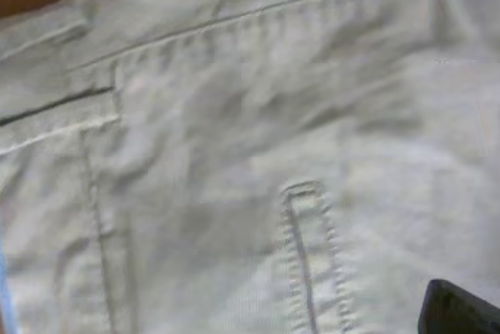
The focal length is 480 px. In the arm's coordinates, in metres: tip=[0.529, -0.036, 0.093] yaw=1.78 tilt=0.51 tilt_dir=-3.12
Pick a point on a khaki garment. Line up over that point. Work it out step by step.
Khaki garment: pixel (332, 116)
Spot straight below the gripper: (169, 232)
Gap right in the picture ≈ 0.070 m
Gap up in the picture ≈ 0.050 m
Picture right, in the arm's axes = (cos(yaw), sin(yaw)) = (cos(1.78), sin(1.78)) = (-0.208, 0.978)
Picture up, in the arm's axes = (-sin(yaw), cos(yaw)) = (-0.978, -0.208)
Move = gap right × picture right + gap up × picture up = 0.070 × (-0.208, 0.978) + 0.050 × (-0.978, -0.208) = (-0.063, 0.058) m
New position = tip + move = (0.529, -0.036) + (-0.063, 0.058) = (0.466, 0.022) m
Distance to move = √((-0.063)² + 0.058²) = 0.086 m
Lined up to begin with (within 0.02 m)? 0.086 ≥ 0.02, so no
